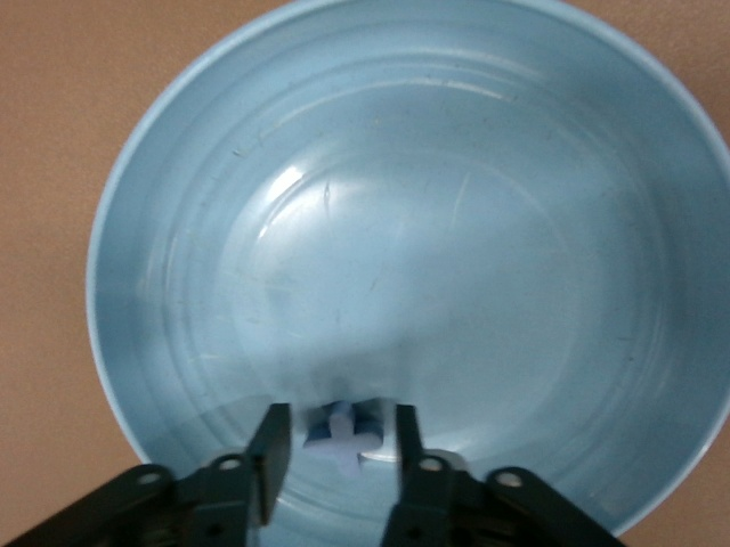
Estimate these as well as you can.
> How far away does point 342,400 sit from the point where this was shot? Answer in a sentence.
Point 342,400 sits 165 millimetres from the camera.
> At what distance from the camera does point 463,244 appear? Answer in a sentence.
The depth of point 463,244 is 146 millimetres.
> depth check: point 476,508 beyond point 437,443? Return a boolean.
false
